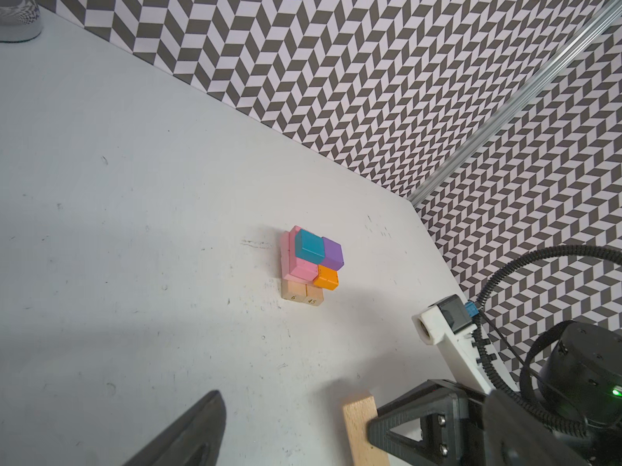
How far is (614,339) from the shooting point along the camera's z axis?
179 millimetres

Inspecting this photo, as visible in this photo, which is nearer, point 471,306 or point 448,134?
point 471,306

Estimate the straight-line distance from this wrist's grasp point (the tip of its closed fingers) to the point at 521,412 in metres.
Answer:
0.06

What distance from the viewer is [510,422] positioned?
62 mm

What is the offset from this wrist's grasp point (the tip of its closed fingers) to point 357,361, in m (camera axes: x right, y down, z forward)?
(0.045, 0.092, 0.219)

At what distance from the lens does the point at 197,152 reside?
14.86 inches

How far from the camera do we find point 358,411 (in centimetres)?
22.2

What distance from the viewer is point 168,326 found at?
0.22 m

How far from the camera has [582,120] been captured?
564mm

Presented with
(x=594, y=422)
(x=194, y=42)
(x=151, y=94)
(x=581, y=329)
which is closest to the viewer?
(x=594, y=422)

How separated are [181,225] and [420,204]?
0.80 m

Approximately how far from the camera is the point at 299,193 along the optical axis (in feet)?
1.54

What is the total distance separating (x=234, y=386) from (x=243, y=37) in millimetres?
469

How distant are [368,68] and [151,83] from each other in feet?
1.24

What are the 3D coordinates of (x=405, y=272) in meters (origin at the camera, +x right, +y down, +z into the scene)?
(0.206, 0.079, 0.530)

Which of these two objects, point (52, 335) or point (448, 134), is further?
point (448, 134)

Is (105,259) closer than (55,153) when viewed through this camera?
Yes

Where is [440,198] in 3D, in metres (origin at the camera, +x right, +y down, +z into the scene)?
(0.439, -0.107, 0.830)

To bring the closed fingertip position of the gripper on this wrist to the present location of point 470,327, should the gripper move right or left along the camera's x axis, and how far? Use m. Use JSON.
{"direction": "right", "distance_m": 0.145}

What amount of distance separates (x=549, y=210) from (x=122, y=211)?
0.85 metres

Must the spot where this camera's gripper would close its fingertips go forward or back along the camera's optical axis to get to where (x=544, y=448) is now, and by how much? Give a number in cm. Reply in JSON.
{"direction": "back", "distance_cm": 3.8}

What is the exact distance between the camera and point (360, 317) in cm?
36.3

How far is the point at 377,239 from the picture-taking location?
543 millimetres

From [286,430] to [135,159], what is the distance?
294mm

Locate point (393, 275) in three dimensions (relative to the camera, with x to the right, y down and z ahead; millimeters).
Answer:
(167, 79, 493)

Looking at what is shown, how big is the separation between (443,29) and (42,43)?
0.61 metres

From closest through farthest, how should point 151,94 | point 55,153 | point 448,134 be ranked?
point 55,153 < point 151,94 < point 448,134
